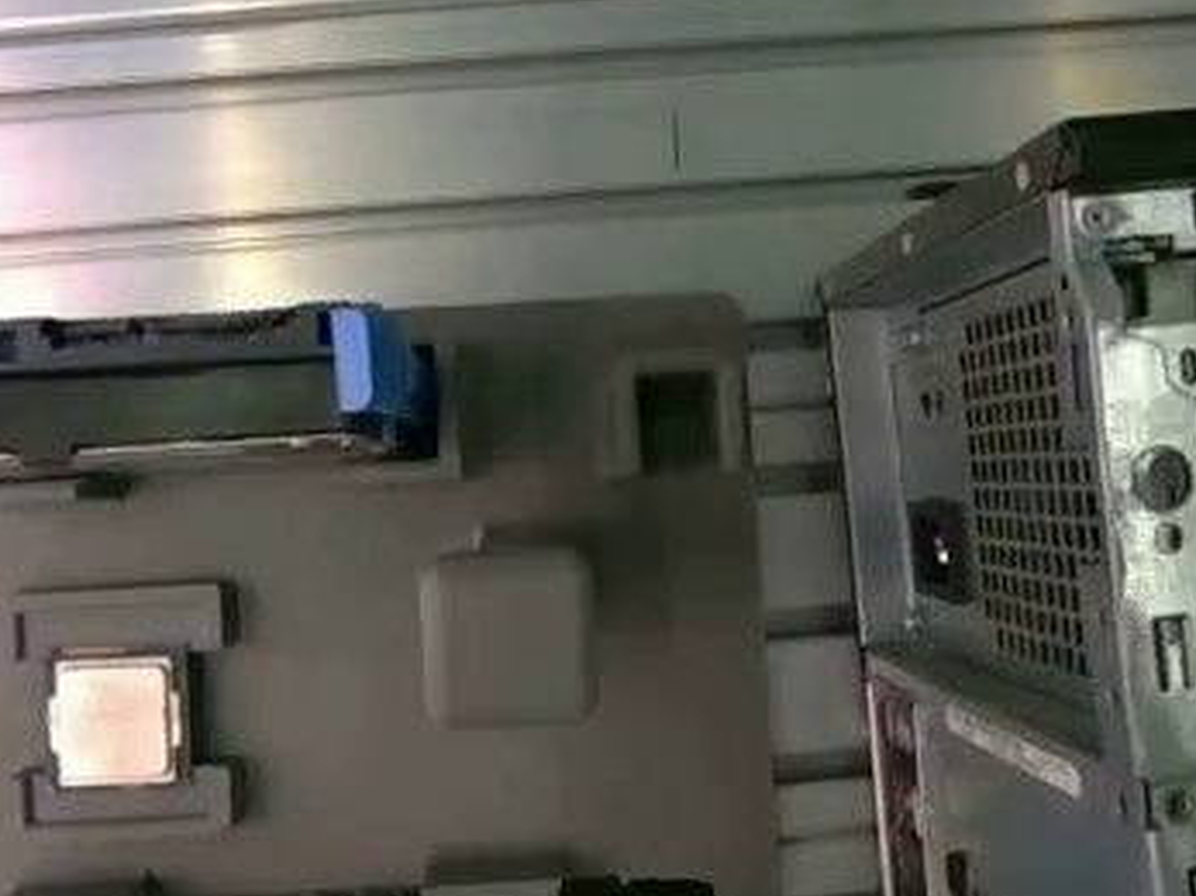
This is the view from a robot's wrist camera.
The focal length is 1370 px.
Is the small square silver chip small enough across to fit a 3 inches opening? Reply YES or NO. YES
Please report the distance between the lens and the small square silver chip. 13.9 inches
